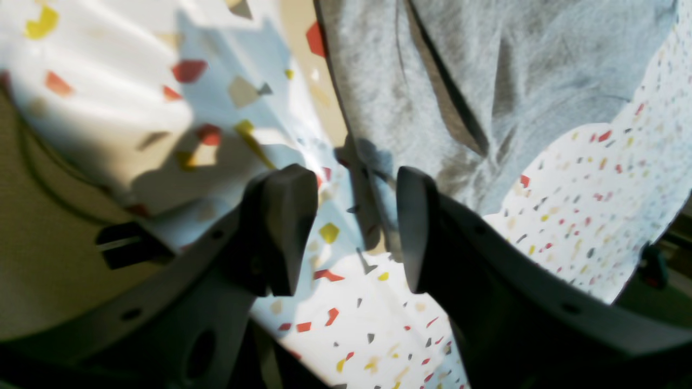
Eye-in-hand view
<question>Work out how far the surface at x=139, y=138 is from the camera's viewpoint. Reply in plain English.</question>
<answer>The surface at x=139, y=138 has a depth from the camera of 0.110 metres.</answer>
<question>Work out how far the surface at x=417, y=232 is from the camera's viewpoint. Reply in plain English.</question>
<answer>The surface at x=417, y=232 has a depth from the camera of 0.092 metres.</answer>
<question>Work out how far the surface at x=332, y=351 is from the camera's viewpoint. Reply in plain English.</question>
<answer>The surface at x=332, y=351 has a depth from the camera of 0.206 metres.</answer>
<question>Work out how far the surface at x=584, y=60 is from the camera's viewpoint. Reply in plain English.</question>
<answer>The surface at x=584, y=60 has a depth from the camera of 0.208 metres.</answer>
